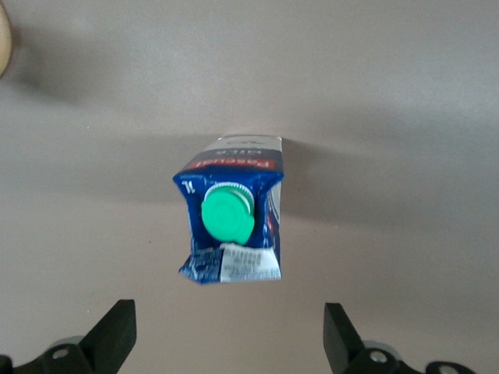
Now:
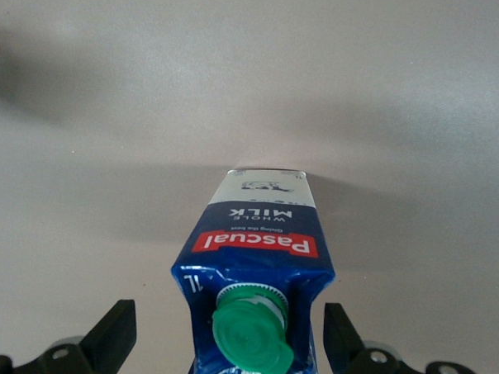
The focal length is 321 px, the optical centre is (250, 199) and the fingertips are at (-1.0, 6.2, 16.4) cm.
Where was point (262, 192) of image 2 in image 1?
[241, 144]
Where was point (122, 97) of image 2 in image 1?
[128, 79]
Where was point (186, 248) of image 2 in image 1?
[184, 168]
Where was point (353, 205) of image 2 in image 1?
[322, 163]
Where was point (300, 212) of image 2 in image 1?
[268, 152]
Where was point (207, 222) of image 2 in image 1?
[199, 157]
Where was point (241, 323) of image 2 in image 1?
[220, 206]
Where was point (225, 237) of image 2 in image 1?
[210, 161]
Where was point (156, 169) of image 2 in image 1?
[158, 140]
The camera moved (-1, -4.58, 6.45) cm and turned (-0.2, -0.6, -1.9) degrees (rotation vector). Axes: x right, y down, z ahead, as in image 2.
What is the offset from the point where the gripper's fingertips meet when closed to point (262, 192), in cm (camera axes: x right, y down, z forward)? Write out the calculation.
Same point in image 1: (241, 144)
Lens distortion: small
Corrected for the turn = (241, 144) rotated by (0.2, 0.6, 1.9) degrees = (246, 143)
Disparity in y = 143 - 192 = -49 px
Pixels from centre = 143 - 199 = -56 px
Depth = (focal length * move down - pixels from centre * move ahead) / disparity = (321 * (-4.58) - (-56) * 6.45) / (-49) = (-1470.18 - (-361.2)) / (-49) = -1108.98 / (-49) = 22.6 cm
Right of the camera = (x - centre x) * depth / focal length = (262 - 250) * 22.6 / 321 = 0.8 cm
Down from the camera = (y - centre y) * depth / focal length = (192 - 199) * 22.6 / 321 = -0.5 cm
Offset = (right, down, depth) - fingertips = (0.8, -0.5, 22.6) - (-1.0, 6.2, 16.4) = (1.8, -6.7, 6.2) cm
Between the fingers? no
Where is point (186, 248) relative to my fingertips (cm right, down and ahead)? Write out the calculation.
Same point in image 1: (184, 168)
Lens distortion: small
Corrected for the turn = (184, 168) rotated by (0.2, 0.6, 1.9) degrees = (189, 165)
Disparity in y = 165 - 248 = -83 px
Pixels from centre = 165 - 199 = -34 px
Depth = (focal length * move down - pixels from centre * move ahead) / disparity = (321 * (-4.58) - (-34) * 6.45) / (-83) = (-1470.18 - (-219.3)) / (-83) = -1250.88 / (-83) = 15.1 cm
Right of the camera = (x - centre x) * depth / focal length = (186 - 250) * 15.1 / 321 = -3.0 cm
Down from the camera = (y - centre y) * depth / focal length = (248 - 199) * 15.1 / 321 = 2.3 cm
Offset = (right, down, depth) - fingertips = (-3.0, 2.3, 15.1) - (-1.0, 6.2, 16.4) = (-2.0, -3.9, -1.3) cm
Between the fingers? no
